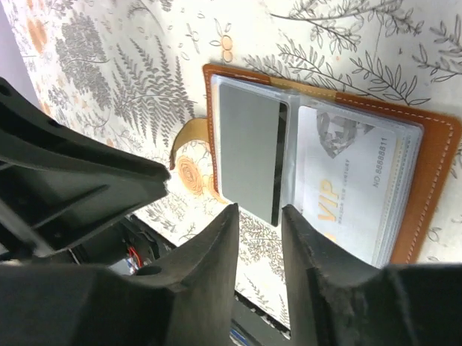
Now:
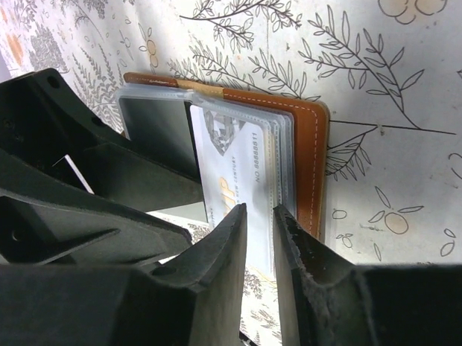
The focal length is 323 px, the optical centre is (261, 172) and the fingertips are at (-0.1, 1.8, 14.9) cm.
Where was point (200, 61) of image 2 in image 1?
[287, 59]
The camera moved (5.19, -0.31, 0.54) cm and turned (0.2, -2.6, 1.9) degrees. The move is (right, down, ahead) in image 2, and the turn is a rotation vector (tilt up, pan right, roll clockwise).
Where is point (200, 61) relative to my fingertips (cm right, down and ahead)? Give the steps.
In image 1: (287, 59)
Lens distortion: small
Corrected for the turn = (287, 59) rotated by (-0.2, 2.6, -1.9) degrees = (298, 59)
Disparity in x = 298 - 200 = 98 px
Pixels from centre = 298 - 261 = 37 px
Depth = (focal length · move right - pixels from centre · move ahead) / disparity = (323 · 5.19 - 37 · 0.54) / 98 = (1676.37 - 19.98) / 98 = 1656.39 / 98 = 16.9 cm
Right of the camera = (x - centre x) · depth / focal length = (200 - 261) · 16.9 / 323 = -3.2 cm
Down from the camera = (y - centre y) · depth / focal length = (61 - 172) · 16.9 / 323 = -5.8 cm
From the fingertips = (right, down, depth) - fingertips = (-3.2, -5.8, 16.9) - (-0.1, 1.8, 14.9) = (-3.1, -7.6, 2.0) cm
Would the fingertips close on that exact spot? no
